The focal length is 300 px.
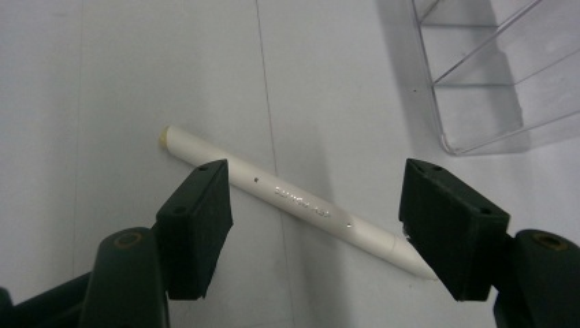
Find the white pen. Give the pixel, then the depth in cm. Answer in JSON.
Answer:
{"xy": [294, 198], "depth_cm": 13.8}

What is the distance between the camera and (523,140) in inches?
6.36

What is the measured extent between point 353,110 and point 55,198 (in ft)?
0.498

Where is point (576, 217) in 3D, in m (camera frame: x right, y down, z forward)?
(0.165, 0.031, 0.170)

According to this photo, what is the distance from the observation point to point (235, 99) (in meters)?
0.156

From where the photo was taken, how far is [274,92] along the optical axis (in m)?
0.160

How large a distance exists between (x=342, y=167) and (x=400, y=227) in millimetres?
43

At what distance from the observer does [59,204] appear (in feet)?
0.436

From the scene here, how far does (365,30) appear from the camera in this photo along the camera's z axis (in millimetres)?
178

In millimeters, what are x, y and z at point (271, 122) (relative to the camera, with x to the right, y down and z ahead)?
(-9, -22, 156)

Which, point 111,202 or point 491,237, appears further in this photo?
point 111,202

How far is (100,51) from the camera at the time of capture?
0.497ft

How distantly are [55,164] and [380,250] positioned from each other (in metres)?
0.157

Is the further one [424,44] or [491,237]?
[424,44]

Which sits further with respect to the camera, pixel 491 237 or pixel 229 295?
pixel 229 295

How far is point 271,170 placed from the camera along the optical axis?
0.150 meters

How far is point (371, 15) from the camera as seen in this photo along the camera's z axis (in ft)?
0.594

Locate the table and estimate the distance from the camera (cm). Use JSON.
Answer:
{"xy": [103, 82], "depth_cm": 14.8}

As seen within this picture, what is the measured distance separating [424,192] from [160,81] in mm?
135
